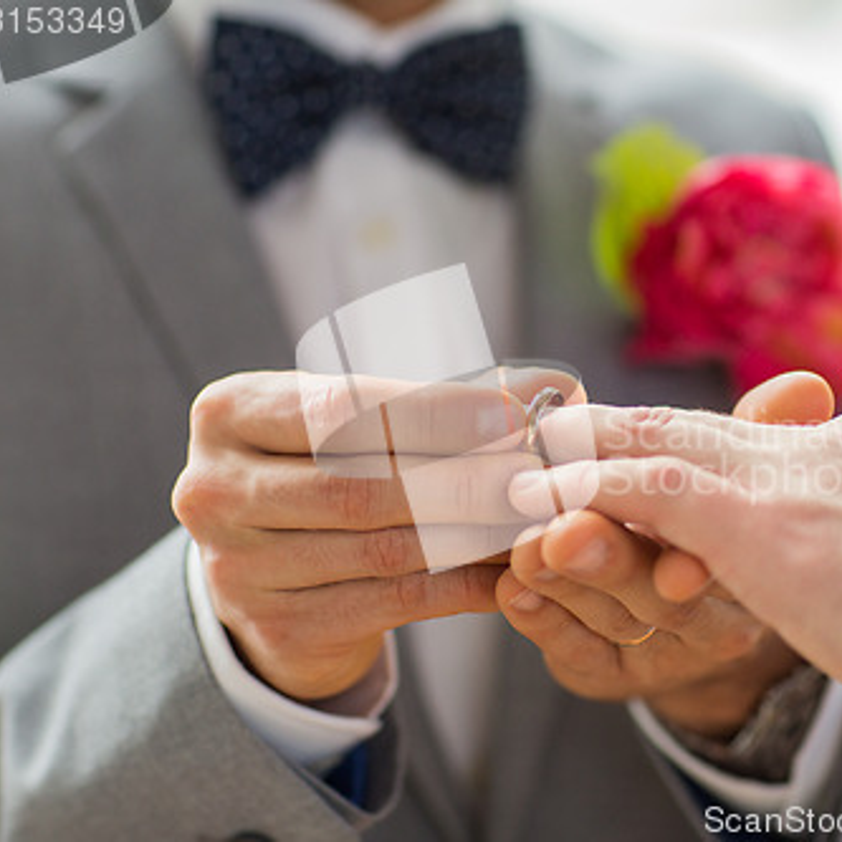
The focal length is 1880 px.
[INFO] the navy bow tie at (324,87) depth value: 0.68m
[INFO] the boutonniere range from camera: 0.69m
[INFO] length estimate for the navy bow tie at (324,87): 0.11m
